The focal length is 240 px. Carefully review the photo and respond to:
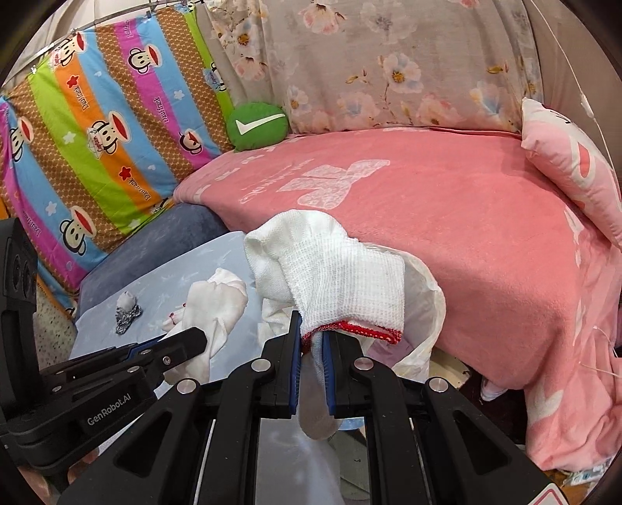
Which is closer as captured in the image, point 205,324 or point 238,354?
point 205,324

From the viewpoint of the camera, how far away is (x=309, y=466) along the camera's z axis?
0.575ft

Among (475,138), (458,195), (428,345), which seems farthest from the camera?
(475,138)

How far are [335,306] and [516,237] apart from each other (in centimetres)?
34.9

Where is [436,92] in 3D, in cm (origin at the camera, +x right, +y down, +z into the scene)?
(43.7, -59.6, 61.1)

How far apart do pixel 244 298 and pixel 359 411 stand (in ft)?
0.421

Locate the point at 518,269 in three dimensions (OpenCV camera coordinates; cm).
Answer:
(27.7, 1.2, 23.6)

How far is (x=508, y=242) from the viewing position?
0.271 metres

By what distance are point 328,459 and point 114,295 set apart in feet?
2.435

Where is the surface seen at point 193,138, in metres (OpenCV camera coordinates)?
(-0.626, -0.643, 1.035)

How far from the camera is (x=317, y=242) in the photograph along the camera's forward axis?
11.3cm

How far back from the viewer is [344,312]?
4.01 inches

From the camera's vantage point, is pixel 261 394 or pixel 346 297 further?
pixel 346 297

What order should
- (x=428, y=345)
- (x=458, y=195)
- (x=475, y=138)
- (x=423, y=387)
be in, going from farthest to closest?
(x=475, y=138) → (x=458, y=195) → (x=428, y=345) → (x=423, y=387)

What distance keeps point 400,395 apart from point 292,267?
75mm

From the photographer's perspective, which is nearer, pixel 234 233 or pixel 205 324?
pixel 205 324

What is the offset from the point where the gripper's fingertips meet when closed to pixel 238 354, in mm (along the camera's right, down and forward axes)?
(-105, 94, 177)

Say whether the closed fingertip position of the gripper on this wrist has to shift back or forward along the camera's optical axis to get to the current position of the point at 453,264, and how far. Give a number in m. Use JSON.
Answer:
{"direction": "forward", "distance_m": 0.164}

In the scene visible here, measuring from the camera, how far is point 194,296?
0.154 m

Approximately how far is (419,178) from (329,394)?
51.2cm

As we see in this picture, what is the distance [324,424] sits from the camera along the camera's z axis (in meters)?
0.093

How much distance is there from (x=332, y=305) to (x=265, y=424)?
212mm

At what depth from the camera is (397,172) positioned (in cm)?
51.6

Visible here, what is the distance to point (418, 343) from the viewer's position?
374mm

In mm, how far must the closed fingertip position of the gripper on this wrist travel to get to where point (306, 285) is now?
30

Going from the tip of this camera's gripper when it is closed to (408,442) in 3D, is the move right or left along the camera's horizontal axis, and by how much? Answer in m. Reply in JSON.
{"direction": "right", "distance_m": 0.023}

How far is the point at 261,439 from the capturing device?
0.207 meters
